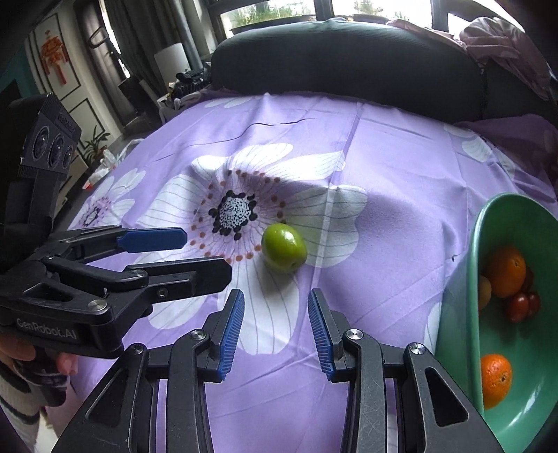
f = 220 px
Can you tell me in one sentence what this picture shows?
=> Dark gripper fingers with blue tips reach over a purple floral cloth where a round green fruit sits, with a green bowl of other fruit at the right.
Give me the range from the camera to the spot at pixel (198, 156). (Unit: m) Answer in JSON.
=> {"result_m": 0.266}
Find out if the spot at pixel (115, 124) is farther than 3 meters from the camera
Answer in JSON.
=> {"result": false}
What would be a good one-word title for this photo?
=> Reaching
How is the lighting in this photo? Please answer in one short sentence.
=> Daylight comes in from the windows at the back, leaving the nearby gripper parts fairly dark.
How far from the camera would you say the spot at pixel (259, 186) is, in m? Answer in JSON.
=> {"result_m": 0.198}
